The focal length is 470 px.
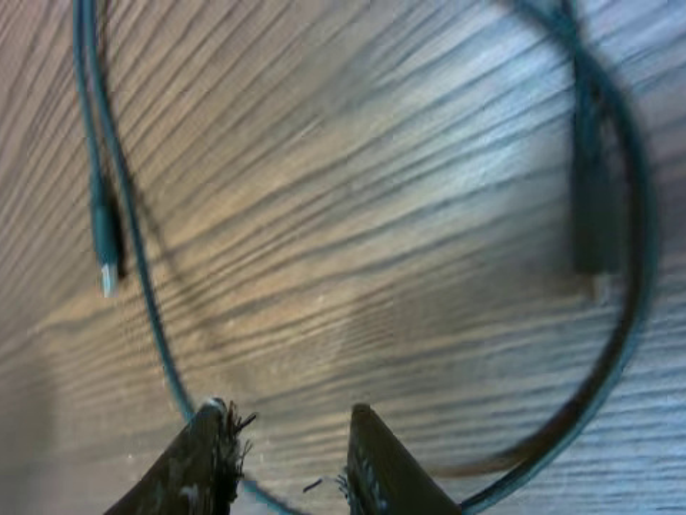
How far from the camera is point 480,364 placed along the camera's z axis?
5.16 inches

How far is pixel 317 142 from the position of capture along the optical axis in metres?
0.138

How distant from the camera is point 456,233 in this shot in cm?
12.6

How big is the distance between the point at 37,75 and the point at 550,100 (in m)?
0.204

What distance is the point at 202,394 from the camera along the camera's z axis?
0.611ft

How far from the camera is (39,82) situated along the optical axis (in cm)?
19.2

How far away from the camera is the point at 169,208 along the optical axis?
0.564 feet

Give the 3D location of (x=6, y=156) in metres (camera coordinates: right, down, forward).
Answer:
(-0.169, -0.051, 0.216)

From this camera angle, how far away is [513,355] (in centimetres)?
12.7

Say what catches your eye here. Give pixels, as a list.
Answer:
- cable (142, 272)

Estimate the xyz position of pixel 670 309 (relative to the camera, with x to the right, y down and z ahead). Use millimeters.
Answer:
(72, 12, 109)

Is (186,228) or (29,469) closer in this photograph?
(186,228)

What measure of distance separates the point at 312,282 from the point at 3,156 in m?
0.185

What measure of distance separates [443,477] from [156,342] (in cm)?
12.4

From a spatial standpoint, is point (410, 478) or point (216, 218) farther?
point (216, 218)

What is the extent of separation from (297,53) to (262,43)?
1.4 cm

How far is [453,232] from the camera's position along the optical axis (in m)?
0.127

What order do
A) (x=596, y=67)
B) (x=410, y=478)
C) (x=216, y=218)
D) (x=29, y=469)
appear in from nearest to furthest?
1. (x=410, y=478)
2. (x=596, y=67)
3. (x=216, y=218)
4. (x=29, y=469)
